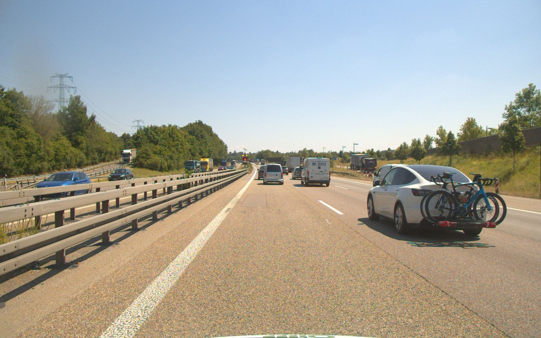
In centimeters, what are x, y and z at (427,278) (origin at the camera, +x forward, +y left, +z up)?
(638, -214, -151)

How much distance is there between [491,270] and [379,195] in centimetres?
581

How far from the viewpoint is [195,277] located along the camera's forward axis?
20.9ft

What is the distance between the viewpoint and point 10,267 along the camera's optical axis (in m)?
4.87

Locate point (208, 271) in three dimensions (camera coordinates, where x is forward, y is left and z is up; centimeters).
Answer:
(678, 100, -150)

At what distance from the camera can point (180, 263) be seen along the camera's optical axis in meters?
7.31

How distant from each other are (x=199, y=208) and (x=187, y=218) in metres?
3.41

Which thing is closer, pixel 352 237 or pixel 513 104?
pixel 352 237

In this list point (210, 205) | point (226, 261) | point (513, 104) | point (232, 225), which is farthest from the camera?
point (513, 104)

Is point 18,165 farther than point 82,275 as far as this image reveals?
Yes

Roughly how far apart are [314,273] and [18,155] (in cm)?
7489

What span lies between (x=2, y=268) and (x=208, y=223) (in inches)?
303

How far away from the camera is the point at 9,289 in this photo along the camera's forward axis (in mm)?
5695

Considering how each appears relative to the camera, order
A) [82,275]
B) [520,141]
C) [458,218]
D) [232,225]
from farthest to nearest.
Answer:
[520,141]
[232,225]
[458,218]
[82,275]

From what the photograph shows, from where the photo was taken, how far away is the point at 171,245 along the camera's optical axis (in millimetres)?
8911

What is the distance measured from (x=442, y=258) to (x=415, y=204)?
211 centimetres

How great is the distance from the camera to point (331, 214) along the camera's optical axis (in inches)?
593

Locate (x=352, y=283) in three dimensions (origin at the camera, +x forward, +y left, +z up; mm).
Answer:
(6065, -1027, -1494)

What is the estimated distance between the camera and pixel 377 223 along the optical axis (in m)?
12.8

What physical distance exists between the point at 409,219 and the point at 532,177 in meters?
32.5

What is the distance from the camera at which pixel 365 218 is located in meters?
14.1

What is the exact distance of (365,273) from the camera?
6.70m

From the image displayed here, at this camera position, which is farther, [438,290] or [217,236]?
[217,236]
